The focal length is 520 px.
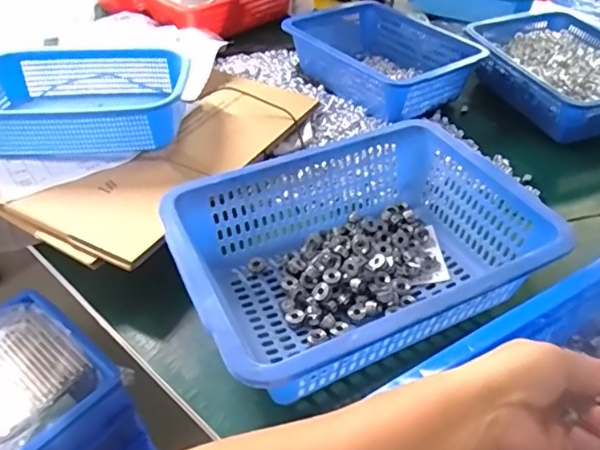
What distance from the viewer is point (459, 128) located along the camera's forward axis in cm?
85.1

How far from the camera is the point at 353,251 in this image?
0.605 meters

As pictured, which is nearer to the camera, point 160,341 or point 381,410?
point 381,410

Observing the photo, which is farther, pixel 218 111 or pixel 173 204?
pixel 218 111

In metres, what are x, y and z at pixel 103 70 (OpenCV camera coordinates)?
(-0.295, -0.232, 0.805)

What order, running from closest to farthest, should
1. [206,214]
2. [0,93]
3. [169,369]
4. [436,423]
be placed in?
[436,423] < [169,369] < [206,214] < [0,93]

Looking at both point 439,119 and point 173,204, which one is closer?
point 173,204

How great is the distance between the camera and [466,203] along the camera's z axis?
2.064 ft

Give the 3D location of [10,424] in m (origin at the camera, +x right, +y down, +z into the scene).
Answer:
(-0.473, 0.328, 0.890)

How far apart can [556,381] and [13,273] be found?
1673 mm

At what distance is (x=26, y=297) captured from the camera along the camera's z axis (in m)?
1.068

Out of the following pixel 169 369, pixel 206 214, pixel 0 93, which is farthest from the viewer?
pixel 0 93

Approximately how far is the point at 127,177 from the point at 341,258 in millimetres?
294

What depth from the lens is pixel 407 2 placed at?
1.115 meters

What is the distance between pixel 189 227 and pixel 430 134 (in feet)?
1.038

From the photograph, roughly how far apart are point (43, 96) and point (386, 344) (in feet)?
2.150

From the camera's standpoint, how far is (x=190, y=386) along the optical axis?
0.532 m

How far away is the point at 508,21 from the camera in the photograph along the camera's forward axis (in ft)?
3.039

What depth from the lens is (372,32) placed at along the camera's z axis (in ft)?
3.394

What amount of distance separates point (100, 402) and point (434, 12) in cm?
101.9

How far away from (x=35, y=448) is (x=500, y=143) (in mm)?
900

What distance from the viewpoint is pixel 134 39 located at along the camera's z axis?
1.051 metres

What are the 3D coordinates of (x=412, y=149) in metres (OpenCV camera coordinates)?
(0.145, -0.098, 0.665)
